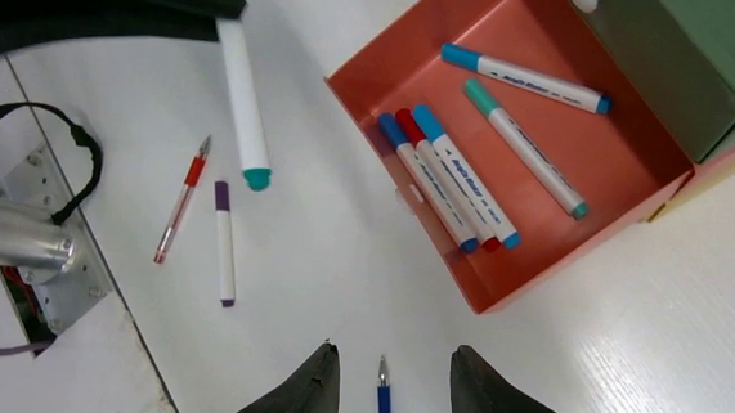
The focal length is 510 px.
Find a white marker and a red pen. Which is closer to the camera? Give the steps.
White marker: pixel (539, 82), depth ≈ 32.8 cm
Red pen: pixel (196, 166), depth ≈ 50.0 cm
Compare the depths: 32.8 < 50.0
Closer: white marker
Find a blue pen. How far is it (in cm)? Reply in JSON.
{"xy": [385, 411], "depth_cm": 42.2}
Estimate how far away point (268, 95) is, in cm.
48.9
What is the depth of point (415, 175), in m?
0.355
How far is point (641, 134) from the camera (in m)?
0.312
